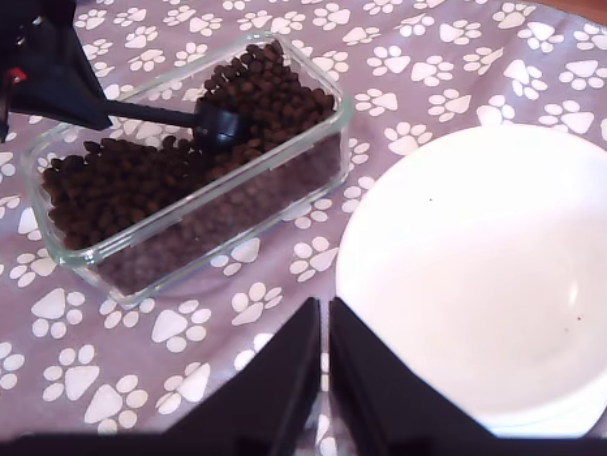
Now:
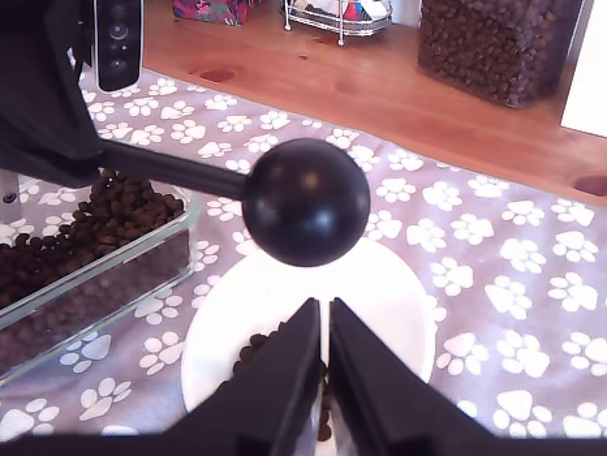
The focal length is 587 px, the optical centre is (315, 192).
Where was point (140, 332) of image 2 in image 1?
[289, 236]
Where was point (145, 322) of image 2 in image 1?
[294, 226]
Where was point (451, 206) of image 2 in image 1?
out of view
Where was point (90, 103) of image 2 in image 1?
out of view
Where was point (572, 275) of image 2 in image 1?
out of view
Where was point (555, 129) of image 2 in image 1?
out of view
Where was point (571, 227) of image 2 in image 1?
out of view
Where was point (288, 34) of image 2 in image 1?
out of view
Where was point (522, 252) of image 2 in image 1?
out of view
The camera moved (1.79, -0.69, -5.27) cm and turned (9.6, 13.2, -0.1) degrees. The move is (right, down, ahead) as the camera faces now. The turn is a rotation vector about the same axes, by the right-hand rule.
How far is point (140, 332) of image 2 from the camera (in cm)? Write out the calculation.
Match in image 1: (289, 236)
Lens distortion: small
Corrected for the turn = (289, 236) rotated by (-9.6, -13.2, 0.1) degrees = (146, 341)
Parallax in y = 341 - 332 = 9 px, too small to triangulate
Estimated depth ≈ 39.1 cm
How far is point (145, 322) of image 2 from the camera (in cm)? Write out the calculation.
Match in image 1: (294, 226)
Lens distortion: small
Corrected for the turn = (294, 226) rotated by (-9.6, -13.2, 0.1) degrees = (152, 330)
Parallax in y = 330 - 322 = 8 px, too small to triangulate
Estimated depth ≈ 39.8 cm
